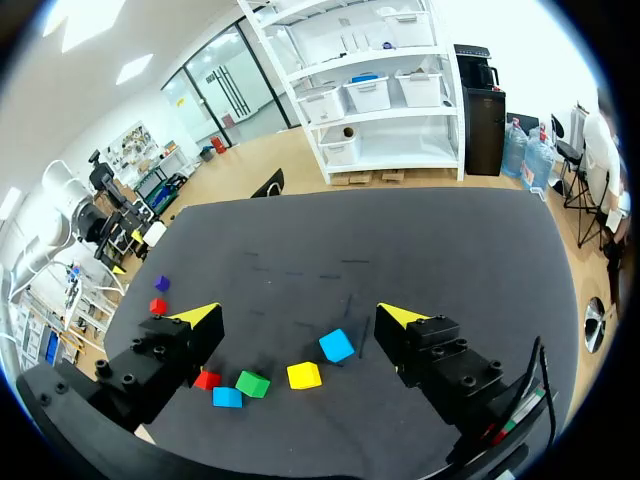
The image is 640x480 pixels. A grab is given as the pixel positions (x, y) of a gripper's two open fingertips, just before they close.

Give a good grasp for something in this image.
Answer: [[286, 375], [331, 376]]

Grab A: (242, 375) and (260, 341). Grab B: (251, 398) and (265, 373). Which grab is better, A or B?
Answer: B

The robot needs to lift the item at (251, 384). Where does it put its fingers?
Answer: [[247, 401], [267, 368]]

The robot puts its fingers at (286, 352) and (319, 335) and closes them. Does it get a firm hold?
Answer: No

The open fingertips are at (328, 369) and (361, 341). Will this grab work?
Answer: Yes

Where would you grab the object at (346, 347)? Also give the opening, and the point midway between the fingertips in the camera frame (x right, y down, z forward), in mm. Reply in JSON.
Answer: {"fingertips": [[321, 358], [358, 338]], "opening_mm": 53, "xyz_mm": [42, 145, 235]}

